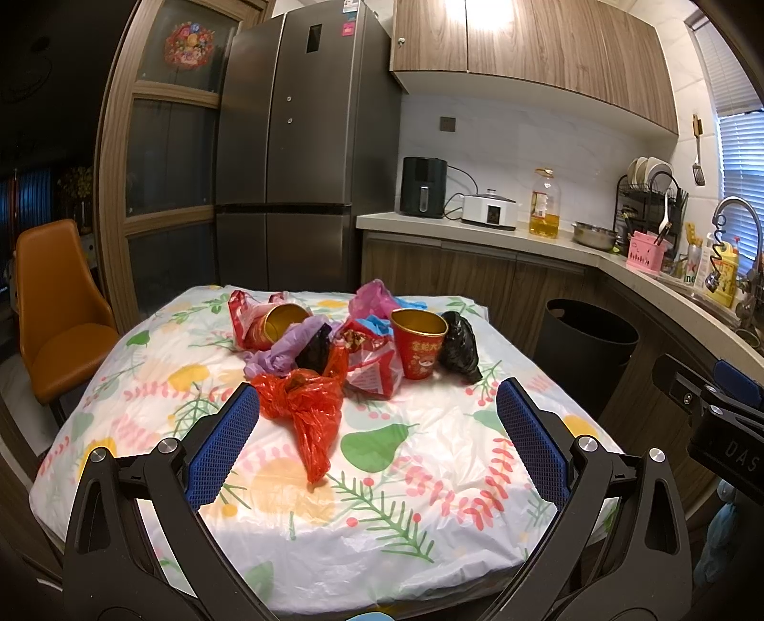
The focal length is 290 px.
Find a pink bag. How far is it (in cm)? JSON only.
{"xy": [373, 298], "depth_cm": 48.3}
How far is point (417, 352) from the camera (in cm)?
37.1
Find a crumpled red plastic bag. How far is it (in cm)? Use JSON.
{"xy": [305, 406], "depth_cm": 26.4}
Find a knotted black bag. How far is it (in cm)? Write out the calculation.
Location: (458, 347)
Opposite edges: (439, 351), (476, 344)
Size in the image = sqrt((476 - 439)^2 + (351 - 344)^2) = 38 px
Physical size ≈ 5.1 cm
Distance from the camera = focal length * physical size / size in the image = 290 * 5.1 / 38 = 38.9 cm
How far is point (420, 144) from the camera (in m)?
1.452
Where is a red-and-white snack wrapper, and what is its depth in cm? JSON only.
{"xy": [374, 372], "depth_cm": 33.8}
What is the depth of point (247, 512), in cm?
18.1
